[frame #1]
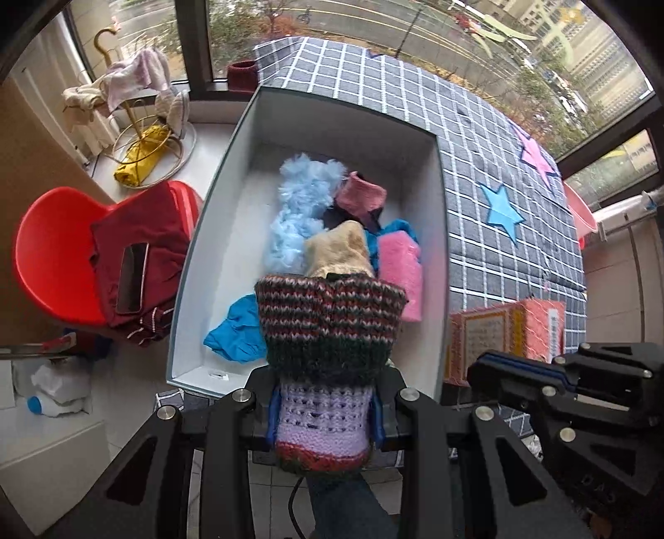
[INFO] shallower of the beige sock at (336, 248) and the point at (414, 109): The beige sock at (336, 248)
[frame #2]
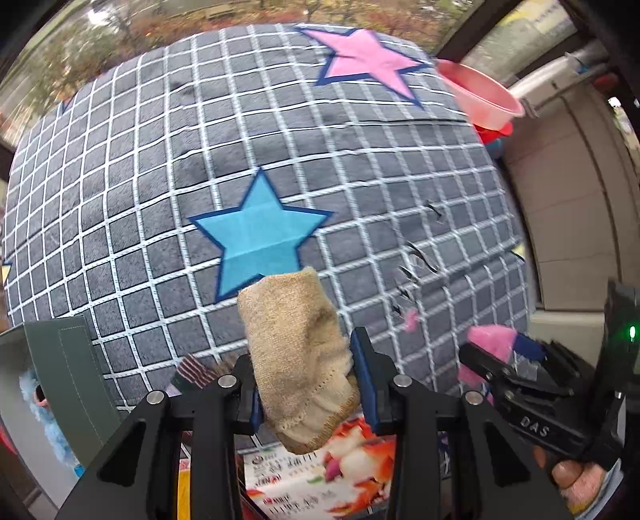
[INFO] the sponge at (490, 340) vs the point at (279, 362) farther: The sponge at (490, 340)
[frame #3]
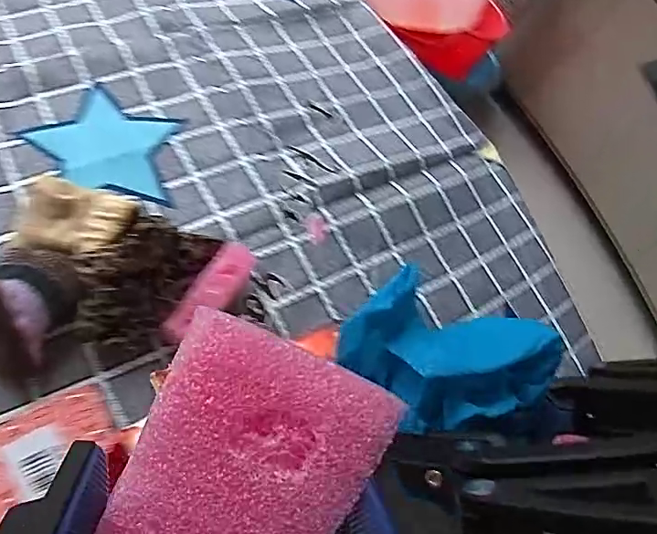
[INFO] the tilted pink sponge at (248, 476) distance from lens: 9.7 centimeters
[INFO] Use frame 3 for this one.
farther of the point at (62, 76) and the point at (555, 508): The point at (62, 76)
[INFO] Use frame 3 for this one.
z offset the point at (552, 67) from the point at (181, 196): 104.7 centimeters
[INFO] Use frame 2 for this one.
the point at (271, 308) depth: 8.4 centimeters
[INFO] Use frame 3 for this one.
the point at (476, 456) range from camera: 12.8 centimeters
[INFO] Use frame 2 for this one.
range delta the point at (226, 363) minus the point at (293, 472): 5.6 centimeters
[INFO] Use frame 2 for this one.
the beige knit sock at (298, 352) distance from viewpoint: 7.8 centimeters
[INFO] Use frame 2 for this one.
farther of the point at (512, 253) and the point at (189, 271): The point at (512, 253)
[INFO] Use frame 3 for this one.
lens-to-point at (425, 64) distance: 133.7 centimeters
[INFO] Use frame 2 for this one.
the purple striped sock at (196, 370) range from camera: 22.0 centimeters
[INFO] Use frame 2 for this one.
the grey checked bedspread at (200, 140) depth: 23.2 centimeters
